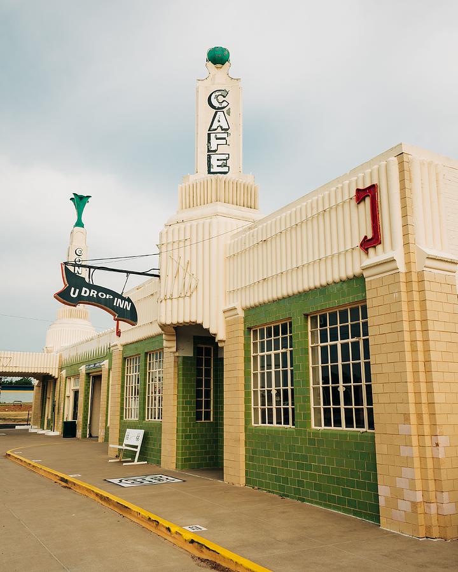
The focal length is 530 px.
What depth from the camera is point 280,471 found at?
9945 millimetres

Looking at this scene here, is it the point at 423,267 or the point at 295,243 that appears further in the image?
the point at 295,243

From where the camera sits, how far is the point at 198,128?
15039 millimetres

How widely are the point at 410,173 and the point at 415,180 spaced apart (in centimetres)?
13

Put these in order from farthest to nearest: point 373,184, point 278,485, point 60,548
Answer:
point 278,485, point 373,184, point 60,548

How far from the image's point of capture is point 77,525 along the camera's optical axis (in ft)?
26.7

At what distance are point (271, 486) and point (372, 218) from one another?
5484 mm

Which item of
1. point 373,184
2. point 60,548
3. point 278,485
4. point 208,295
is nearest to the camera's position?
point 60,548

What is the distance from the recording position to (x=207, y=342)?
48.9ft

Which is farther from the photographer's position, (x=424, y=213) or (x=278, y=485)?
(x=278, y=485)

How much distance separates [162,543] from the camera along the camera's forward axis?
7121 mm

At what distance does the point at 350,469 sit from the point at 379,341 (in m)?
2.13

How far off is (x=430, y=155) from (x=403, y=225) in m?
1.32

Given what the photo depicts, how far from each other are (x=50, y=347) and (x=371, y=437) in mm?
35582

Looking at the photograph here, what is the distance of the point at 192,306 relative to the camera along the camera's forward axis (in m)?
12.5

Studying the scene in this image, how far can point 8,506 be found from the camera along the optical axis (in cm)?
960

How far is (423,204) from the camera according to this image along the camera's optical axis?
25.7 ft

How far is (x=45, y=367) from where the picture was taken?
3391cm

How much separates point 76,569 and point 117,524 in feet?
7.15

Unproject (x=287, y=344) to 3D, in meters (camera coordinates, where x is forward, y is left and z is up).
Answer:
(10.38, -1.16, -1.16)

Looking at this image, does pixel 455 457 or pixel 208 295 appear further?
pixel 208 295

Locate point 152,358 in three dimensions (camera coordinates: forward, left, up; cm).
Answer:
(1644, 236, -224)

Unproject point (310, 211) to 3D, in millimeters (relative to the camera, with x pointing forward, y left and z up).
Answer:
(9766, -1497, 1368)
